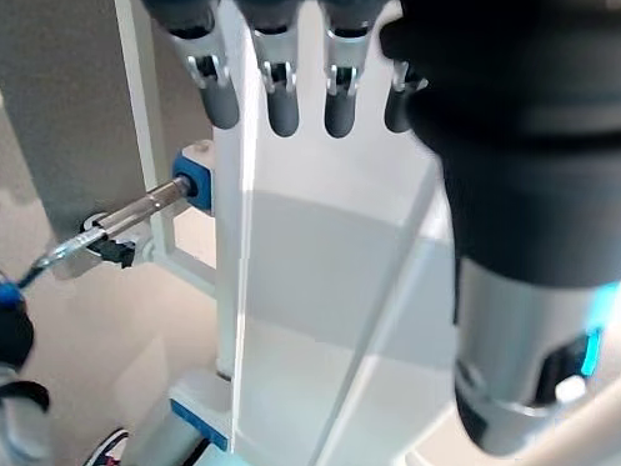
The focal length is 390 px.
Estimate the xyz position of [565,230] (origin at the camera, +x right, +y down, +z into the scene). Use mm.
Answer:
(35, 0, 53)

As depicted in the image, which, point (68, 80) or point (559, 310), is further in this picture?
point (68, 80)

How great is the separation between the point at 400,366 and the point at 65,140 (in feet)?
2.036

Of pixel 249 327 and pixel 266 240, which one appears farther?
pixel 249 327

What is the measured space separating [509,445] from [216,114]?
15.5cm

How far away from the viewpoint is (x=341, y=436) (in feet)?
1.092

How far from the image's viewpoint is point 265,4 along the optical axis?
0.080 metres

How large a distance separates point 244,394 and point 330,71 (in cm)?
34.9

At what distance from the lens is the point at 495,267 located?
0.062 metres

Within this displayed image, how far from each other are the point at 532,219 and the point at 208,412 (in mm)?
508

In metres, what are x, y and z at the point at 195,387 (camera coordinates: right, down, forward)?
(-0.151, 0.204, 0.508)

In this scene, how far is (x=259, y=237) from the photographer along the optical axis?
0.278m

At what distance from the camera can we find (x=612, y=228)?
5.1 cm

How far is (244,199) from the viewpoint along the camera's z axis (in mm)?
264

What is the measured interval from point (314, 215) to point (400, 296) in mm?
71

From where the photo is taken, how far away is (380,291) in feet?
0.772

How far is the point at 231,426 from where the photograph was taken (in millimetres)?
462

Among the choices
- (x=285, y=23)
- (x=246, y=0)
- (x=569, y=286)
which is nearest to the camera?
(x=569, y=286)

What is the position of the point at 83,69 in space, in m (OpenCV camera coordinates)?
(-0.335, -0.241, 0.613)

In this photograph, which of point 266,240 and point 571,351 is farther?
point 266,240

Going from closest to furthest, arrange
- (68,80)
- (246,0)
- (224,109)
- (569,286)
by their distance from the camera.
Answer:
(569,286)
(246,0)
(224,109)
(68,80)

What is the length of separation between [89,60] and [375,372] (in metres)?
0.619

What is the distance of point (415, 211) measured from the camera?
0.655ft
